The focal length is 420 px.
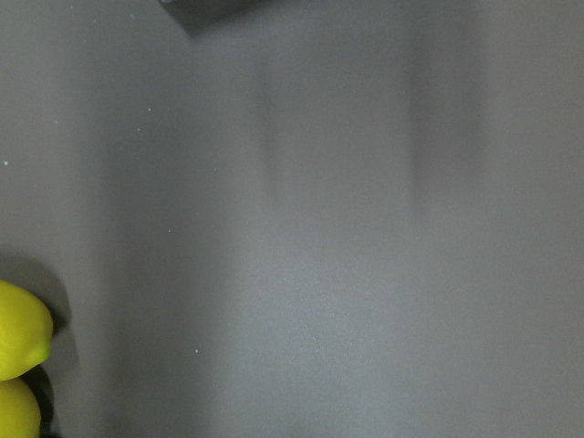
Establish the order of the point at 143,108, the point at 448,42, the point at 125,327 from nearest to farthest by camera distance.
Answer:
the point at 448,42
the point at 143,108
the point at 125,327

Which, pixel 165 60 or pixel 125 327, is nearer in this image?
pixel 165 60

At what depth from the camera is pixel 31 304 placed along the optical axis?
0.979 ft

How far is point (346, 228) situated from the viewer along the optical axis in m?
0.299

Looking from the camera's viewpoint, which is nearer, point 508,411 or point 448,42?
point 448,42

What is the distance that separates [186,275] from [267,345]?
0.081 meters

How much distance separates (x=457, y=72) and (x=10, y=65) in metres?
0.314

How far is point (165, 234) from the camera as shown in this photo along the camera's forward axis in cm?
31.2

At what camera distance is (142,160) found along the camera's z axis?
12.02 inches

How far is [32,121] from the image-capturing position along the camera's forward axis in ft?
1.012

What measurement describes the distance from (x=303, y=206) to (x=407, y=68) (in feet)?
0.379

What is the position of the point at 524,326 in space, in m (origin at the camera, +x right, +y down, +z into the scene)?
(0.164, 0.077, 0.299)

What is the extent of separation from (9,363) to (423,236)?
29.3 centimetres

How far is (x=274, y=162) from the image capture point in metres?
0.297

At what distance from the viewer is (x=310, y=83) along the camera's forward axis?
0.286m

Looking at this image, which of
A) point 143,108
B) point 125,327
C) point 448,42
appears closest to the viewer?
point 448,42

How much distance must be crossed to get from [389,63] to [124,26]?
183mm

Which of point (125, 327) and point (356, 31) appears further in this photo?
point (125, 327)

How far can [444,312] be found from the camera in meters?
0.302

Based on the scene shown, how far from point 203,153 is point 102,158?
75 mm

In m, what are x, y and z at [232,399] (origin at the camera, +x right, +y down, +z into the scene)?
(-0.047, 0.141, 0.328)

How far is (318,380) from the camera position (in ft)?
1.046

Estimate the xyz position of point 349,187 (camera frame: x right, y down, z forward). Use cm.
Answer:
(3.9, -2.1, 29.5)
